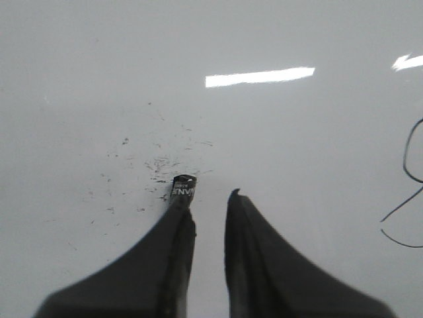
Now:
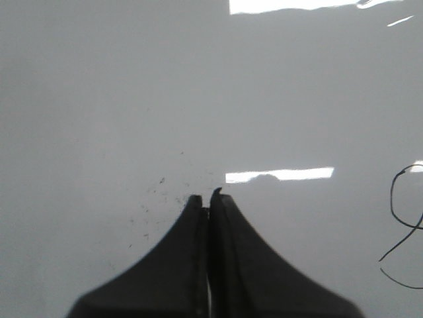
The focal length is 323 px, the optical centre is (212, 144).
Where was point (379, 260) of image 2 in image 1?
[381, 221]
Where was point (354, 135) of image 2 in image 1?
[372, 75]
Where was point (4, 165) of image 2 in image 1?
out of view
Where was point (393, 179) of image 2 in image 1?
[412, 129]
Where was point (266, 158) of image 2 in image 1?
[258, 108]
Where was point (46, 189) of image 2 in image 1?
out of view
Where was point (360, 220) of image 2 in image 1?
[366, 179]
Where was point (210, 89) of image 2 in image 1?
[183, 12]
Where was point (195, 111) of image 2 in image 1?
[164, 45]
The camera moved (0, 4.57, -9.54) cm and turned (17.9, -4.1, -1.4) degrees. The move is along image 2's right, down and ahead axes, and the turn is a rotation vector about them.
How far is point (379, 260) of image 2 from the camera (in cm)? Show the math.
Match in image 1: (381, 221)
Lens distortion: small
With the camera's turn undone = (381, 221) rotated by (-17.9, 4.1, 1.4) degrees = (436, 353)
Shift in y = 353 - 260 = 93 px
Pixels from centre = 353 - 144 = 209 px
Depth = (focal length * move down - pixels from centre * move ahead) / shift = (323 * 4.57 - 209 * (-9.54)) / 93 = (1476.11 - (-1993.86)) / 93 = 3469.97 / 93 = 37.3 cm
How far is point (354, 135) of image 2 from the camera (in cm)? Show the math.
Match in image 1: (372, 75)
Lens distortion: small
With the camera's turn undone = (372, 75) rotated by (-17.9, 4.1, 1.4) degrees = (400, 181)
Shift in x = 400 - 354 = 46 px
Pixels from centre = 400 - 212 = 188 px
Depth = (focal length * move right - pixels from centre * move ahead) / shift = (323 * 0 - 188 * (-9.54)) / 46 = (0 - (-1793.52)) / 46 = 1793.52 / 46 = 39.0 cm
